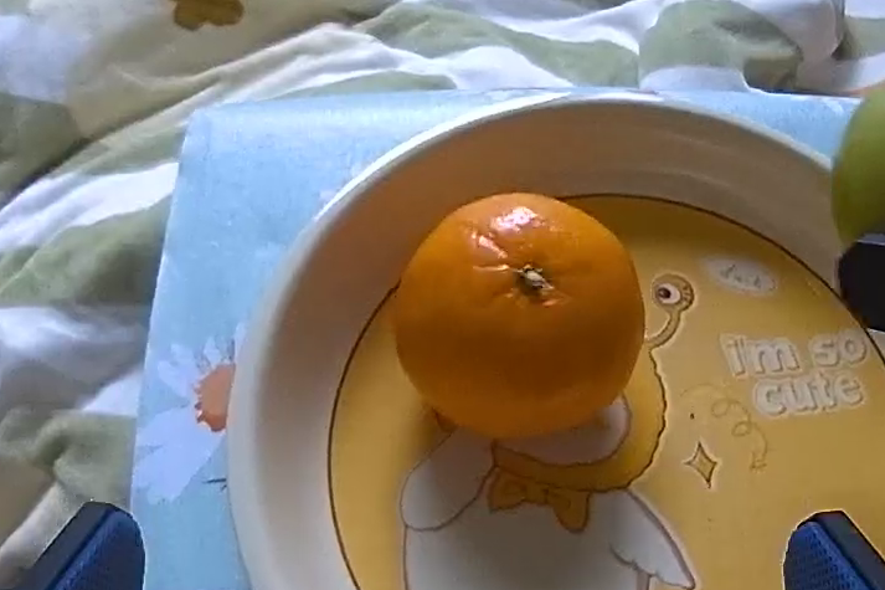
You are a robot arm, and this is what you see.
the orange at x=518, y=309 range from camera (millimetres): 160
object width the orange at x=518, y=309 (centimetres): 5.6
